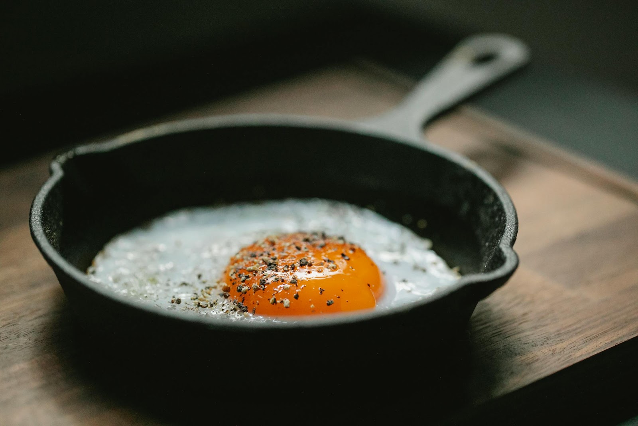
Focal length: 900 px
How long is it, the fried egg? Answer: 9.7 cm
Which one is closer up, the skillet handle or the egg yolk seen at (302, 276)? Answer: the egg yolk
What distance separates the cast iron skillet from the camera? Answer: 27.2 cm
How far does the camera sit from the fried egg? Answer: 22.9 cm
What's the end-to-end length of the egg yolk seen at (302, 276)? Answer: 3.9 cm
